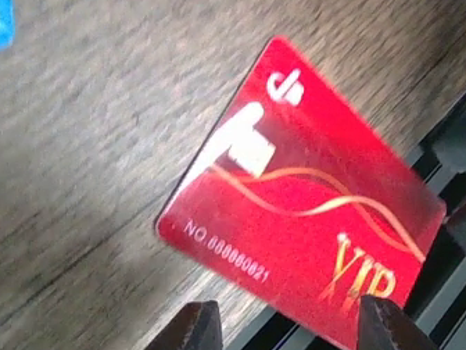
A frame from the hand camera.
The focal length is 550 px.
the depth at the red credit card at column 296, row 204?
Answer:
13.6 centimeters
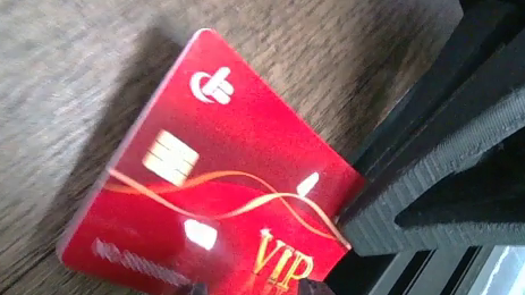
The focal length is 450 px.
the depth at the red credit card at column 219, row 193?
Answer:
10.2 centimeters
